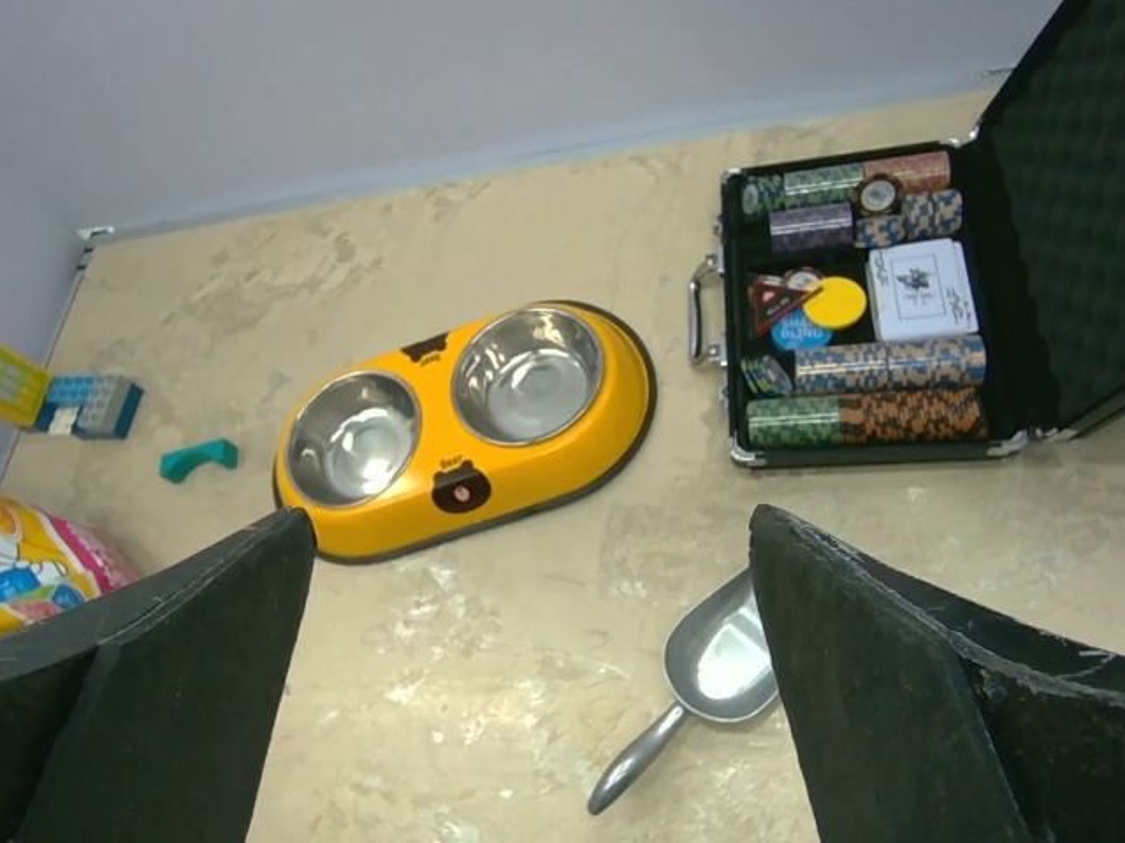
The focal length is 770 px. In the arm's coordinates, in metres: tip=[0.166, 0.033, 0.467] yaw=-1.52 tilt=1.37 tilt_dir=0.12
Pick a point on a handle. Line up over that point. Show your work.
Handle: pixel (624, 768)
Where the gripper would land: (736, 803)
Gap right in the image ≈ -0.067 m
Gap up in the image ≈ 0.019 m
Image right, in the arm's axes = (cos(yaw), sin(yaw)) = (cos(-1.52), sin(-1.52)) = (0.051, -0.999)
Image up, in the arm's axes = (-sin(yaw), cos(yaw)) = (0.999, 0.051)
Move = gap right × image right + gap up × image up = -0.067 × (0.051, -0.999) + 0.019 × (0.999, 0.051) = (0.016, 0.068) m
Goal = tip + move = (0.166, 0.033) + (0.016, 0.068) = (0.182, 0.101) m
Distance to move = √(0.016² + 0.068²) = 0.070 m
Lined up before moving (within 0.02 m)? 0.070 ≥ 0.02, so no
